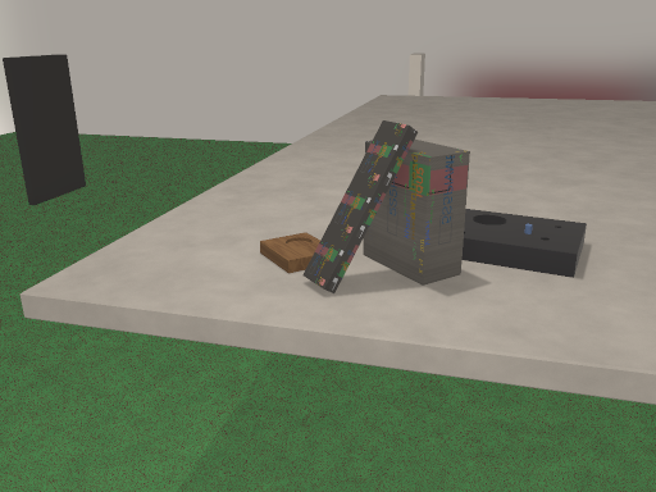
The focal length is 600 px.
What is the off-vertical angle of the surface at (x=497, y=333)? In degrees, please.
~90°
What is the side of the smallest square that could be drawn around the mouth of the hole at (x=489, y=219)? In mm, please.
~43 millimetres
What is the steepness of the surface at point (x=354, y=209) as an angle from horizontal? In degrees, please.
~57°
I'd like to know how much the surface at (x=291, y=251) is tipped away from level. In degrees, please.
~3°
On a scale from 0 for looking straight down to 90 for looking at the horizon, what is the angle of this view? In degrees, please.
~70°
